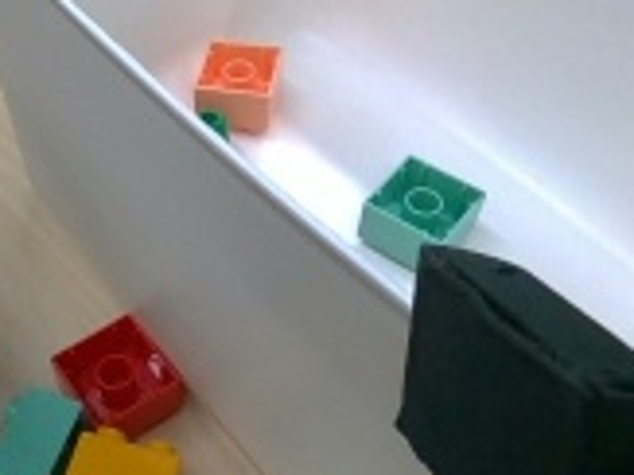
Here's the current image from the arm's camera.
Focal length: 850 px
Q1. How much distance separates the camera from the spot at pixel 9,328 (centimetres)? Roughly is fine. Return JSON.
A1. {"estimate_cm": 30}

Q2. How much distance separates the camera from the spot at pixel 313,60 (centimetres)? Roughly is fine. Return JSON.
A2. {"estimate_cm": 39}

Q3. How much distance separates the camera from the spot at pixel 320,134 (centimetres)? Roughly is fine. Return JSON.
A3. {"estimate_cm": 37}

Q4. How much distance separates the camera from the spot at pixel 565,188 (centimetres)? Roughly is fine. Return JSON.
A4. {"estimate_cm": 35}

Q5. How much distance separates the camera from the spot at pixel 192,87 (centimetres)? Roughly is fine. Return JSON.
A5. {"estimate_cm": 37}

Q6. How much distance separates the camera from the spot at pixel 278,391 (centimetres)? Roughly is fine. Return JSON.
A6. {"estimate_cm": 21}

Q7. Can you tell how far the spot at pixel 480,188 is from the camera (centimetres)? Roughly is fine. Return JSON.
A7. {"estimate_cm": 35}

Q8. what's the real distance the spot at pixel 480,188 to the spot at pixel 313,60
Use centimetres. Roughly is fine. Return JSON.
A8. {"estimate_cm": 10}

